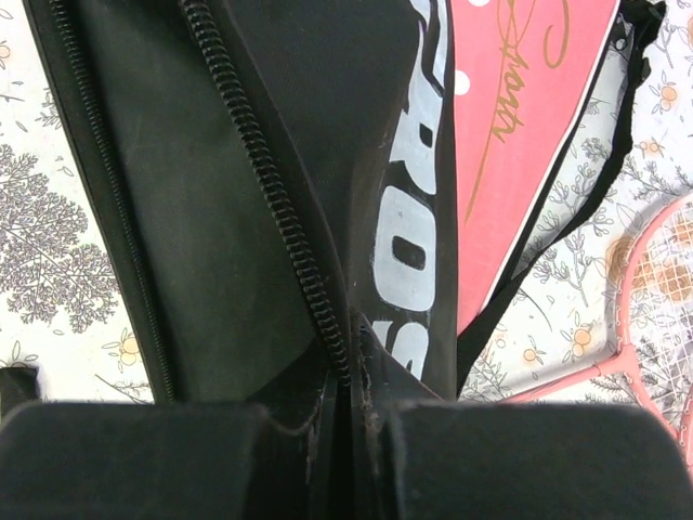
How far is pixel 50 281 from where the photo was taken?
26.8 centimetres

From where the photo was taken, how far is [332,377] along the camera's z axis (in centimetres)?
9.3

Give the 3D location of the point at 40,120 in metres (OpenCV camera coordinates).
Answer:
(-0.181, -0.082, 0.277)

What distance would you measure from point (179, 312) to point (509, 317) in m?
0.226

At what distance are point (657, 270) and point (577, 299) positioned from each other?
69 mm

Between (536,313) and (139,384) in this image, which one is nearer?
(139,384)

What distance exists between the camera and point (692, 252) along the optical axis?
0.343 metres

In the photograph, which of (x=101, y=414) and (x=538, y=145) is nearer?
(x=101, y=414)

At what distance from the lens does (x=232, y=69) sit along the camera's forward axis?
0.329 feet

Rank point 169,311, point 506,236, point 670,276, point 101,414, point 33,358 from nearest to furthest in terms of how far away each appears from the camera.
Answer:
point 101,414 < point 169,311 < point 33,358 < point 506,236 < point 670,276

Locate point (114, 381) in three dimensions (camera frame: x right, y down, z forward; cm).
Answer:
(-13.4, 7.0, 26.9)

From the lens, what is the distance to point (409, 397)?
0.269 feet

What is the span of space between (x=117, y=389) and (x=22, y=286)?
0.080 m

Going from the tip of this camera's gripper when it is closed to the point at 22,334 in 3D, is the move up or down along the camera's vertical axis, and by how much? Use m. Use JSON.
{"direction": "down", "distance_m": 0.022}

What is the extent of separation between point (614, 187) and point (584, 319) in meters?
0.100

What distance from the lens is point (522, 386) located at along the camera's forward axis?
31.2cm

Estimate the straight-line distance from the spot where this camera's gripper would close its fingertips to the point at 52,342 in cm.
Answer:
20.6

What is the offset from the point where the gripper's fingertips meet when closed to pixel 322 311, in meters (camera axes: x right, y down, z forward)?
(-0.005, -0.009, -0.048)

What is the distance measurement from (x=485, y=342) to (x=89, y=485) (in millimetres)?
294

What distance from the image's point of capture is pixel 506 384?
310 mm

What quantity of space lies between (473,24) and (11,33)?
29.2 cm

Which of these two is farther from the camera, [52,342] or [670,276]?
[670,276]

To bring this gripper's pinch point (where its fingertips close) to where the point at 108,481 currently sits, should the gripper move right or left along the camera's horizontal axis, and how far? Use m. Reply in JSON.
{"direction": "left", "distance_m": 0.016}

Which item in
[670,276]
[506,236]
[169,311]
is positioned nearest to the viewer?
[169,311]

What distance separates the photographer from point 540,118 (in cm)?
31.7

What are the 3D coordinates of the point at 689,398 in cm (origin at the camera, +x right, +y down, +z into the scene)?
(23.6, 9.5, 31.6)

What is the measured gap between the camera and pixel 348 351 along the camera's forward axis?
10.4 cm
